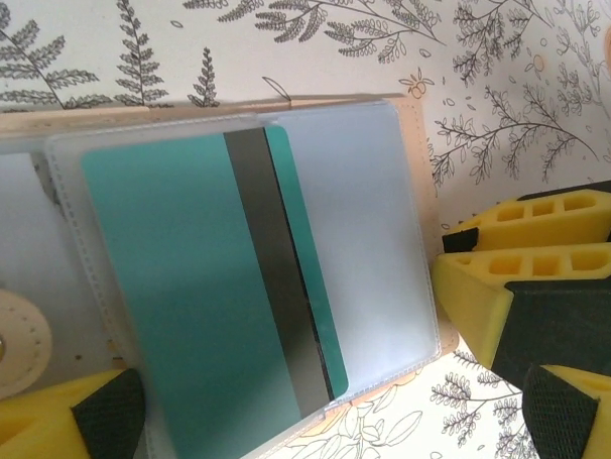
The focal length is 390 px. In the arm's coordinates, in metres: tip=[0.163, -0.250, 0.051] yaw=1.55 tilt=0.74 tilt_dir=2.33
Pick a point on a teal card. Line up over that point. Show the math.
Teal card: at (192, 293)
Spot straight below the gripper: (287, 364)
Offset right in the picture ≈ -0.027 m
Offset up in the picture ≈ 0.022 m
Picture right, in the arm's axes = (cos(yaw), sin(yaw)) = (cos(1.55), sin(1.55)) = (0.021, 1.000)
Picture up, in the arm's axes = (-sin(yaw), cos(yaw)) = (-1.000, 0.021)
Move = offset right × picture right + offset up × picture up = -0.027 × (0.021, 1.000) + 0.022 × (-1.000, 0.021) = (-0.023, -0.027) m
Goal = tip + move = (0.163, -0.250) + (-0.023, -0.027) = (0.140, -0.277) m
Distance to move = √((-0.023)² + (-0.027)²) = 0.035 m
Lined up already (within 0.02 m)? 0.035 ≥ 0.02, so no
